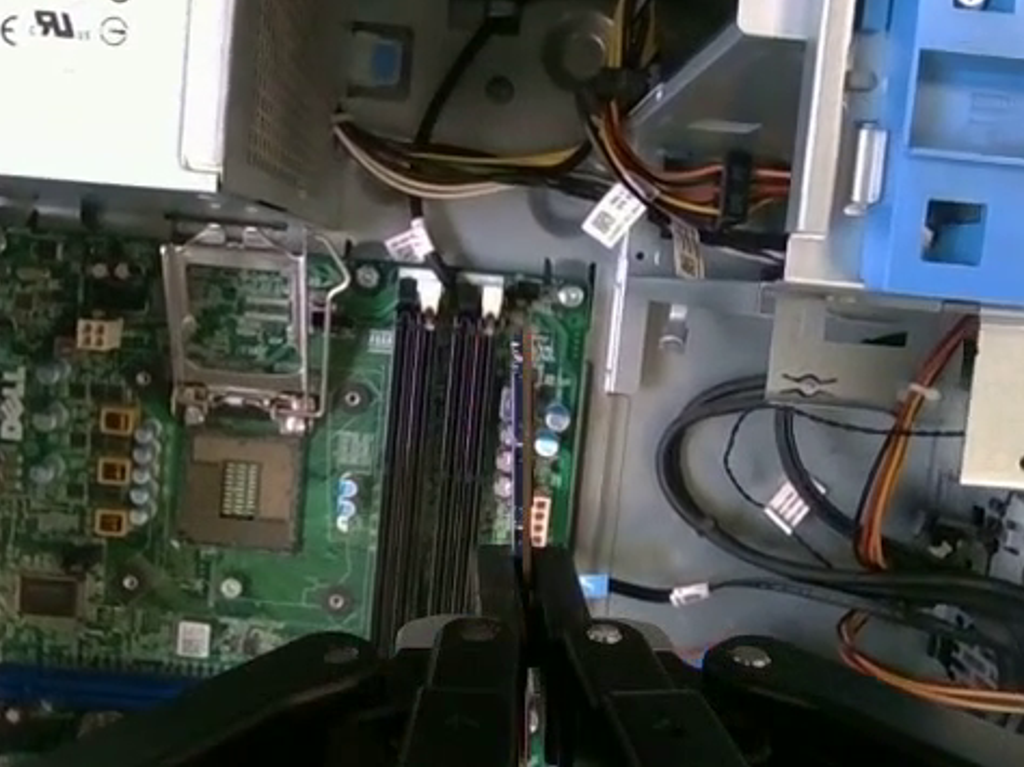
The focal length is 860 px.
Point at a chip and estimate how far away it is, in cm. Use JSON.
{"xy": [46, 595], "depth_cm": 30.8}
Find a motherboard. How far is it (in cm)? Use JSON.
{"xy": [225, 448], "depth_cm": 30.3}
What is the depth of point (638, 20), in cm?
26.1
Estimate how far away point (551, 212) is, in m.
0.31
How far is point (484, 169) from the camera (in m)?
0.30
